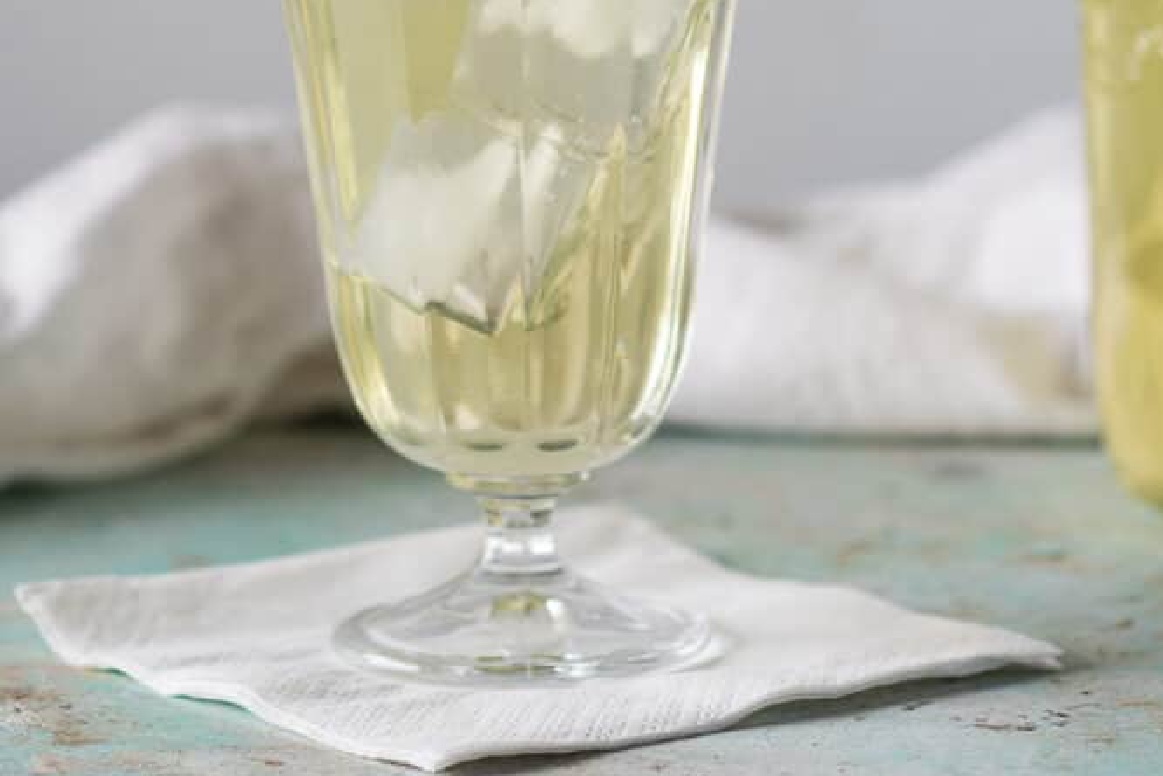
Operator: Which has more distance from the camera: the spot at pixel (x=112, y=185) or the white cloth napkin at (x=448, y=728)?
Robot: spot at pixel (x=112, y=185)
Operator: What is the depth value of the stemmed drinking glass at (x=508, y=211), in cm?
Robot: 70.2
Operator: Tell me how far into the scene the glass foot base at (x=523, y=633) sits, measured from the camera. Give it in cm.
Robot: 72.2
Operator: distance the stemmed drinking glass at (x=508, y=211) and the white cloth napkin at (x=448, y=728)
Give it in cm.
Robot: 8.6
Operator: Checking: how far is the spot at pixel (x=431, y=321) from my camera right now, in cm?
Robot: 70.5
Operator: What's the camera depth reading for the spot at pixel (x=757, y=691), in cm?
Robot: 69.6
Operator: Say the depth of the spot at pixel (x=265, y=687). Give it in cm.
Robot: 70.1
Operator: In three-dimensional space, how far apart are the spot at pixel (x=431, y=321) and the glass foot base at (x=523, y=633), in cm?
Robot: 6.0
